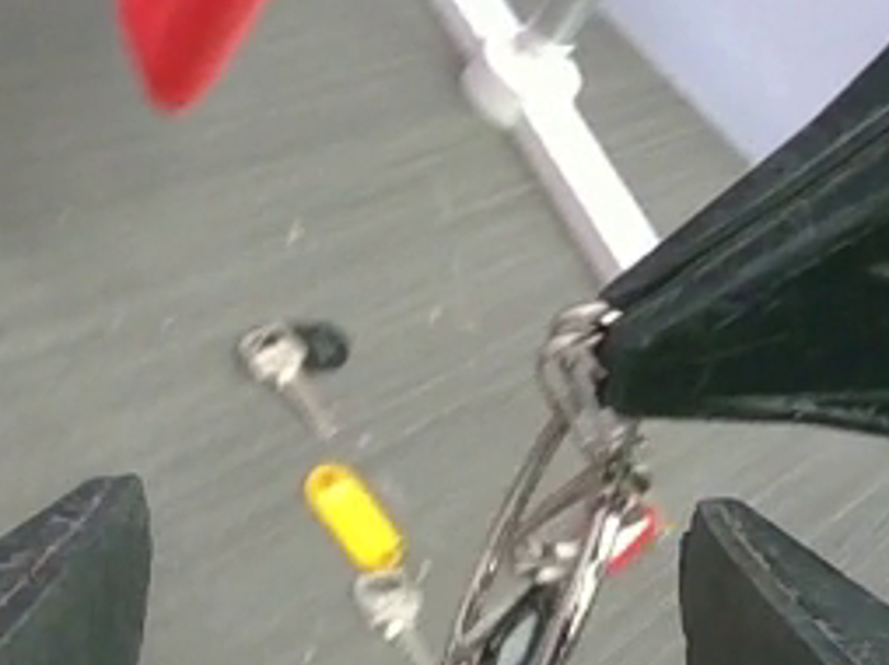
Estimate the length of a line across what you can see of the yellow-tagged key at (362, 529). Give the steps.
Real span ≈ 4.9 cm
Edge pixels: (316, 467), (392, 568)
Span in the image = sqrt((392 - 316)^2 + (568 - 467)^2) = 126 px
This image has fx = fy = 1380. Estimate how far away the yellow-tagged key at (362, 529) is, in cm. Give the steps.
Depth = focal length * real span / span in the image = 1380 * 4.9 / 126 = 53.7 cm
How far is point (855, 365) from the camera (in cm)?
17.9
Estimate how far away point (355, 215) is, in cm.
63.5
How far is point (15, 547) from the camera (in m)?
0.120
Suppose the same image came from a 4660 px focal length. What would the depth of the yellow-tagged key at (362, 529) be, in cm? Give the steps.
Depth = focal length * real span / span in the image = 4660 * 4.9 / 126 = 181.2 cm
